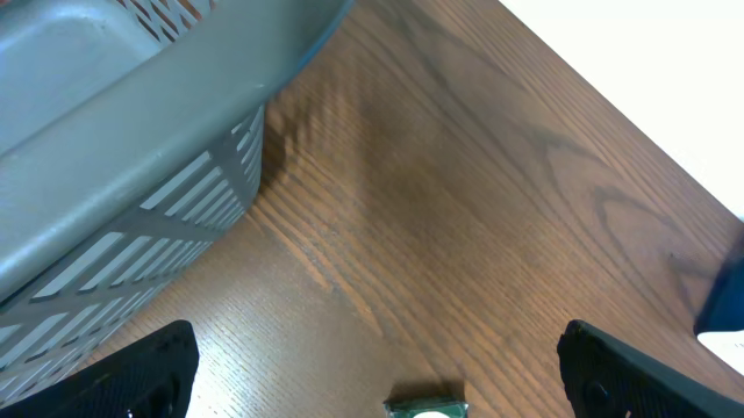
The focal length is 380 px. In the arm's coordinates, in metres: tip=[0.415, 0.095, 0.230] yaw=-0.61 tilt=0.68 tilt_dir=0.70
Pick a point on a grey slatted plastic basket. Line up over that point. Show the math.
Grey slatted plastic basket: pixel (133, 114)
Going straight down, the gripper lands at: (315, 301)
Offset right in the image ≈ -0.056 m
Offset up in the image ≈ 0.050 m
Image right, in the arm's axes = (cos(yaw), sin(yaw)) = (cos(-0.61), sin(-0.61)) = (0.820, -0.573)
Image up, in the arm's axes = (-sin(yaw), cos(yaw)) = (0.573, 0.820)
Move = offset right × image right + offset up × image up = -0.056 × (0.820, -0.573) + 0.050 × (0.573, 0.820) = (-0.017, 0.073) m
New position = tip + move = (0.415, 0.095) + (-0.017, 0.073) = (0.398, 0.168) m
Length of the move = √((-0.017)² + 0.073²) = 0.075 m
Already lined up (within 0.02 m)? 0.075 ≥ 0.02, so no
